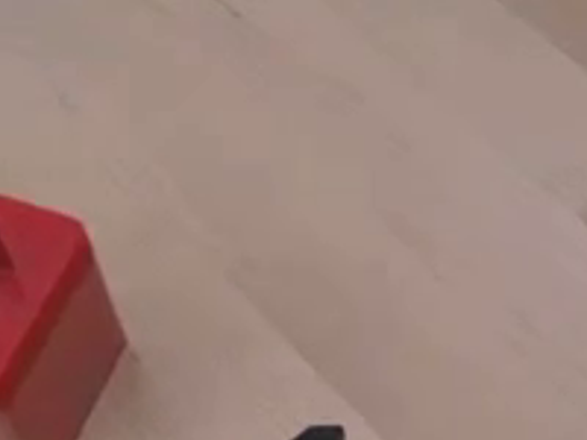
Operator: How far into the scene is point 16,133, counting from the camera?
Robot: 0.311 meters
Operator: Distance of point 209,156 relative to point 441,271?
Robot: 0.081 meters
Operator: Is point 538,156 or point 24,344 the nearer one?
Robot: point 24,344
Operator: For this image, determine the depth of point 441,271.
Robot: 0.277 meters
